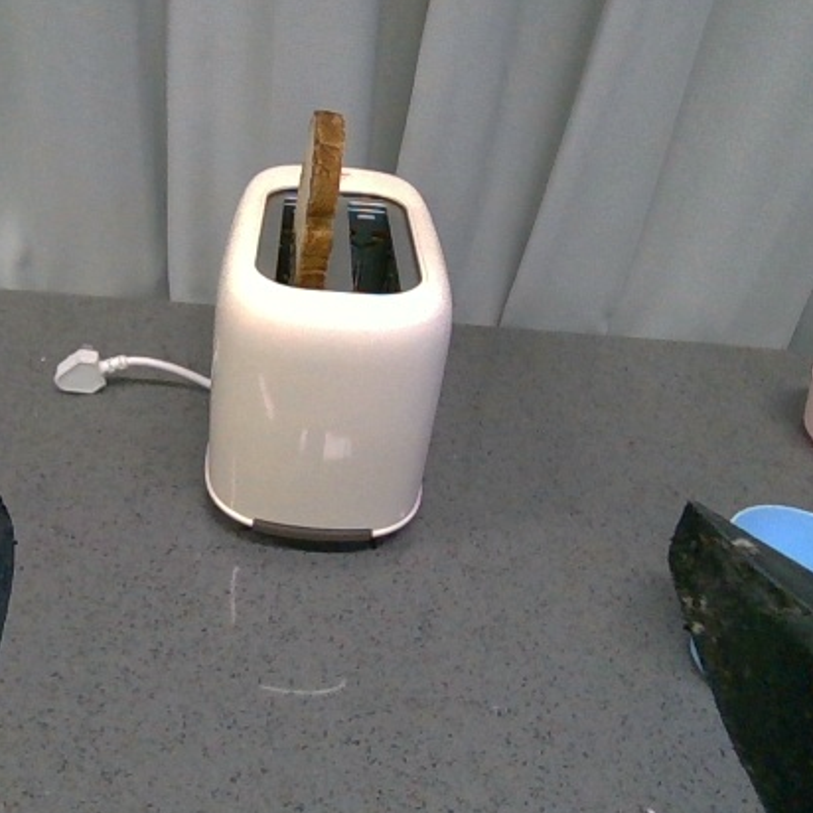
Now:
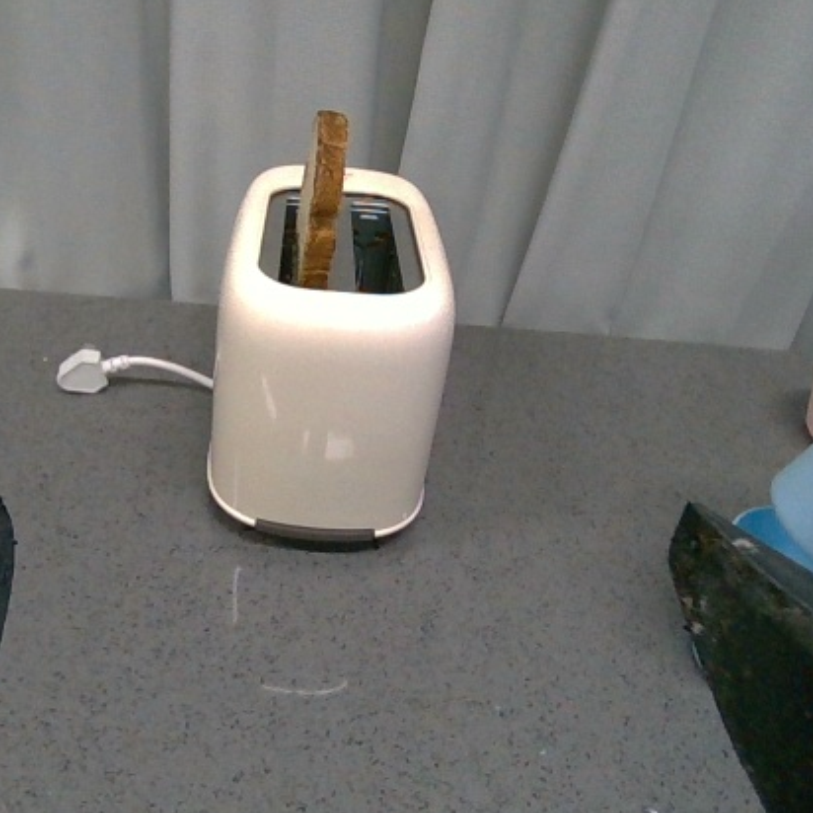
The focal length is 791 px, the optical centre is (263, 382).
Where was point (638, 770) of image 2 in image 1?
[635, 769]
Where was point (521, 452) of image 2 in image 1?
[519, 452]
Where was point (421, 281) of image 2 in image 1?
[418, 280]
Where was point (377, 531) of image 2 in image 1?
[375, 531]
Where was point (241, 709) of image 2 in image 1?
[239, 709]
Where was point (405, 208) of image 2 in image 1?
[402, 207]
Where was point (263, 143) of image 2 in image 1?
[260, 143]
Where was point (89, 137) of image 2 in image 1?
[87, 137]
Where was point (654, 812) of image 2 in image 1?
[651, 811]
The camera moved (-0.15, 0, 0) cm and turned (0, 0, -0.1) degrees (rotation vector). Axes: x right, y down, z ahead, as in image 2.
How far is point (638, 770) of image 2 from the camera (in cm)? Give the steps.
In image 1: (635, 769)
Lens distortion: small
With the camera's turn undone = (635, 769) rotated by (0, 0, 0.1) degrees = (634, 770)
Parallax in x = 634 - 638 = -4 px, too small to triangulate
Depth ≈ 37.3 cm
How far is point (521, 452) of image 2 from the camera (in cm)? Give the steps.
In image 1: (519, 452)
Lens distortion: small
With the camera's turn undone = (519, 452) rotated by (0, 0, 0.1) degrees = (519, 452)
Parallax in x = 519 - 521 = -2 px, too small to triangulate
Depth ≈ 57.3 cm
